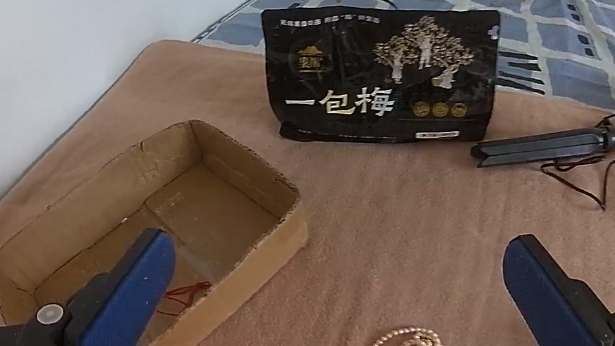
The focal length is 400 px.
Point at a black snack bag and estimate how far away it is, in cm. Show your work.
Position in the image: (348, 73)
Edge pixels: (266, 72), (494, 77)
Size in pixels = sqrt((494 - 266)^2 + (77 - 72)^2) = 228 px
True size ≈ 23.2 cm
Distance from the camera = focal length * true size / size in pixels = 400 * 23.2 / 228 = 40.7 cm
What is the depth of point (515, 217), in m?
0.341
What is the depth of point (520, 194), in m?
0.361
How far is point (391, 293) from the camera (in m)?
0.291
